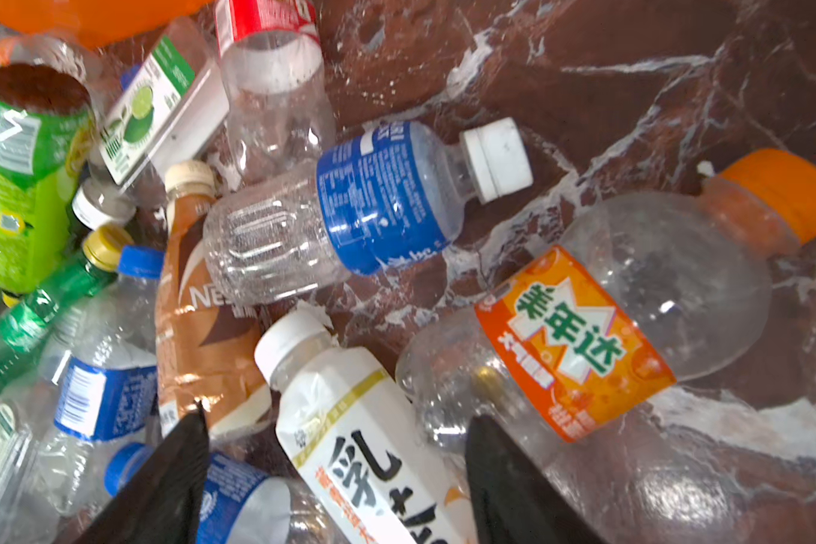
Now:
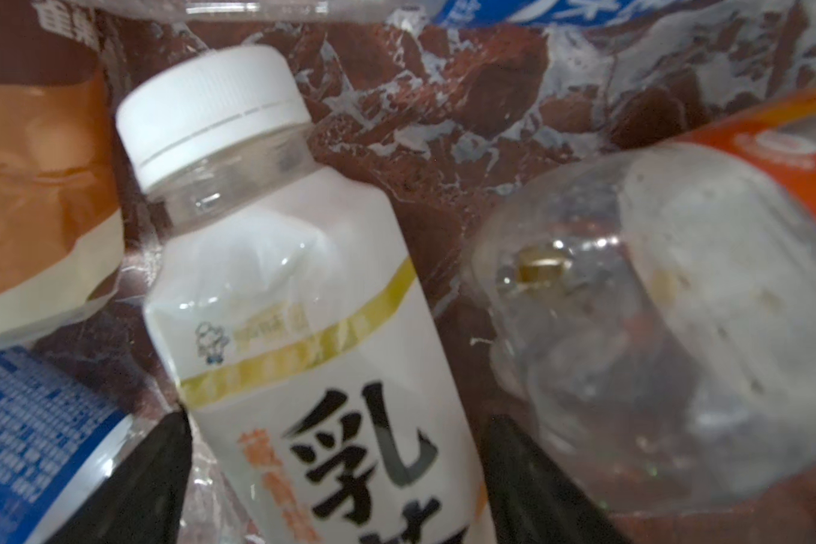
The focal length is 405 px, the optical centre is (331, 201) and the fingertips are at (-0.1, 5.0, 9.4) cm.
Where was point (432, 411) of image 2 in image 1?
[393, 442]
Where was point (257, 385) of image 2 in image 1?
[315, 447]
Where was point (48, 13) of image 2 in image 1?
[236, 311]
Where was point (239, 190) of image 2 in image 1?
[300, 362]
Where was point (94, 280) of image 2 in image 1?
[258, 414]
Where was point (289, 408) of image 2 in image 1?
[326, 452]
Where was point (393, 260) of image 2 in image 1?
[357, 377]
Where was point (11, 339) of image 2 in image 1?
[229, 435]
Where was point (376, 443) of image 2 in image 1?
[364, 459]
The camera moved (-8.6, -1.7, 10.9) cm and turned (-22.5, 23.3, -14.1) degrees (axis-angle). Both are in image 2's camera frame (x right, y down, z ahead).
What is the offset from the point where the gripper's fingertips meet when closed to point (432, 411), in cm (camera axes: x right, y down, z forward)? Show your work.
In image 1: (393, 442)
Lens distortion: small
Corrected for the turn = (393, 442) rotated by (22.5, -23.3, 14.1) degrees = (191, 252)
Disparity in x = 191 - 432 = -241 px
Pixels from centre = 191 - 331 = -140 px
Depth = (focal length * move right - pixels from centre * move ahead) / disparity = (405 * (-8.6) - (-140) * 10.9) / (-241) = (-3483 - (-1526)) / (-241) = -1957 / (-241) = 8.1 cm
Right of the camera ~ 2.0 cm
Down from the camera ~ 3.9 cm
From the fingertips = (right, down, depth) - fingertips = (2.0, 3.9, 8.1) - (-0.1, 5.0, 9.4) = (2.1, -1.1, -1.3) cm
Between the fingers? maybe
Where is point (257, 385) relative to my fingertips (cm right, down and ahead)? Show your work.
In image 1: (315, 447)
Lens distortion: small
Corrected for the turn = (315, 447) rotated by (22.5, -23.3, 14.1) degrees = (110, 249)
Disparity in x = 110 - 257 = -147 px
Pixels from centre = 110 - 331 = -221 px
Depth = (focal length * move right - pixels from centre * move ahead) / disparity = (405 * (-8.6) - (-221) * 10.9) / (-147) = (-3483 - (-2408.9)) / (-147) = -1074.1 / (-147) = 7.3 cm
Right of the camera ~ -1.3 cm
Down from the camera ~ 3.1 cm
From the fingertips = (right, down, depth) - fingertips = (-1.3, 3.1, 7.3) - (-0.1, 5.0, 9.4) = (-1.2, -1.9, -2.1) cm
Between the fingers? no
